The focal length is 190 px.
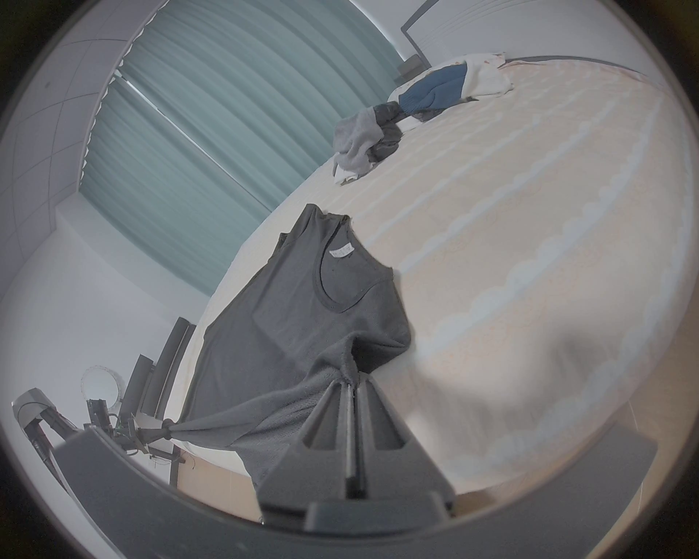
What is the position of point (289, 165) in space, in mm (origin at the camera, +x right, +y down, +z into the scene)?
(-509, -971, 1419)

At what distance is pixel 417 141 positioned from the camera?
0.341 meters

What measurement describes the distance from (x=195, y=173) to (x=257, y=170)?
2.064ft

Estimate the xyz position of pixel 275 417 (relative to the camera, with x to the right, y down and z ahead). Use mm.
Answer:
(-68, 126, 143)

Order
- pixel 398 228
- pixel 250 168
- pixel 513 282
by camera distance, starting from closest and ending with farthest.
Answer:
pixel 513 282, pixel 398 228, pixel 250 168

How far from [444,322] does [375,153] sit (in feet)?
1.406

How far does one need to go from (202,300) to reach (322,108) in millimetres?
2631

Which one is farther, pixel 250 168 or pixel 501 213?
pixel 250 168

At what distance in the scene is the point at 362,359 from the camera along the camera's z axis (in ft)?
0.400

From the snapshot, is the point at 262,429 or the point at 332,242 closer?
the point at 262,429

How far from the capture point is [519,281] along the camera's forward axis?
0.305 feet

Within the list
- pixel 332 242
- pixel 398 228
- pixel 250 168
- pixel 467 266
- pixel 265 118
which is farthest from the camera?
pixel 250 168

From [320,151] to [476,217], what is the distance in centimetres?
163.8

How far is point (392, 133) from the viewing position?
416 mm

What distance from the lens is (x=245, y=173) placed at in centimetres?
139.0

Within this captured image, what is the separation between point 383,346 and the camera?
0.118m

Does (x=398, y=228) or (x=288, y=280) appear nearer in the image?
(x=398, y=228)

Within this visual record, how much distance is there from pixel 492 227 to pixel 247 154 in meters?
1.833

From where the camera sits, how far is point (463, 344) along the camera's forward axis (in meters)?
0.100

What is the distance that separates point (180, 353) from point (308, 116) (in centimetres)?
265.1

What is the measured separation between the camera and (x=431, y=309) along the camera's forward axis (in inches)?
5.07

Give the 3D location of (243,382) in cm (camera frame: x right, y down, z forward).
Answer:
(-14.8, 14.4, 22.3)

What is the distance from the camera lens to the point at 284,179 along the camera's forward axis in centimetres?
148.9
